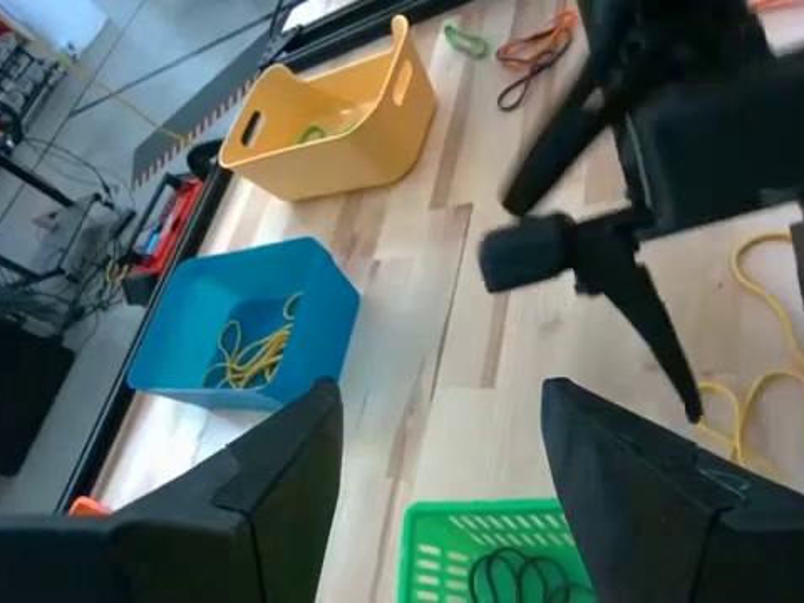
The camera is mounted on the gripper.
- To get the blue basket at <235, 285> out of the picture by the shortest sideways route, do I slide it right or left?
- Left
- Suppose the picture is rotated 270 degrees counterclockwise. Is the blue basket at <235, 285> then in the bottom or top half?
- Top
